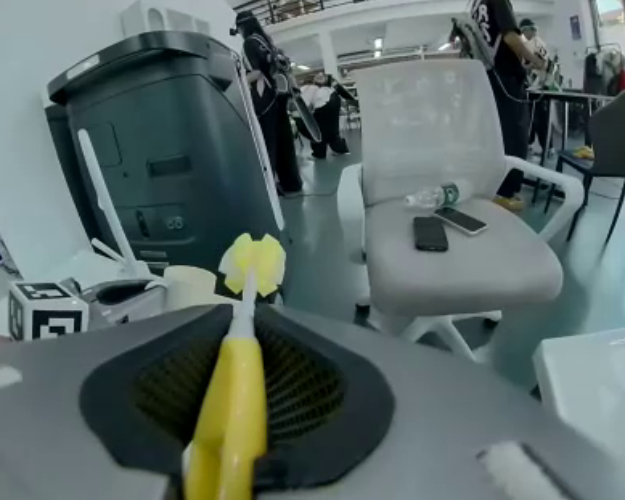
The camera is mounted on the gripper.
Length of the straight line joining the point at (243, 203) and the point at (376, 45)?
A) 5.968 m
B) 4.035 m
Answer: A
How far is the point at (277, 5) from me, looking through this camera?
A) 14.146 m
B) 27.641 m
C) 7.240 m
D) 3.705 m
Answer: D
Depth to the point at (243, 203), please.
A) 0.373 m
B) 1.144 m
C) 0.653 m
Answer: C
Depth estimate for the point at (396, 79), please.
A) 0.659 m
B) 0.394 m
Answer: A
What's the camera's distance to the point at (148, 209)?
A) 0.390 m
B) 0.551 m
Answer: B
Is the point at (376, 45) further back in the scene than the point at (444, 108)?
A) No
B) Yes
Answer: B
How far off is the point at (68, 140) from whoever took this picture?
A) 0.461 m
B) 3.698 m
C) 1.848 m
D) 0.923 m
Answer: A
